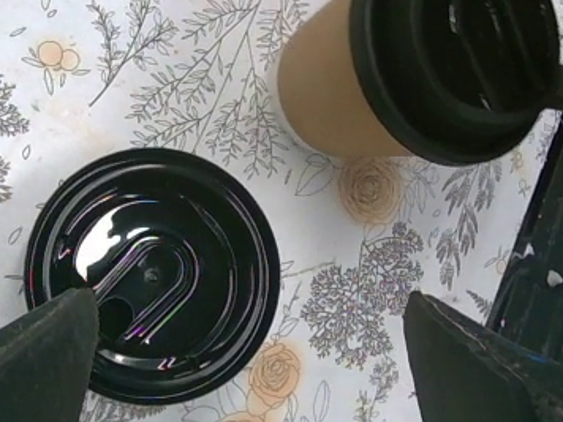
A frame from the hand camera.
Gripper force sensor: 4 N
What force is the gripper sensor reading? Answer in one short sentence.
The gripper force sensor reads 4 N.
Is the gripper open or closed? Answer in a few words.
It is open.
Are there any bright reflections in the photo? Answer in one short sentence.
Yes, bright light is reflecting off shiny black plastic.
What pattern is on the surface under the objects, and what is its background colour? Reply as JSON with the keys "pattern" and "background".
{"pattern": "floral", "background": "white"}
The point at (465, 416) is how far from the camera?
108 millimeters
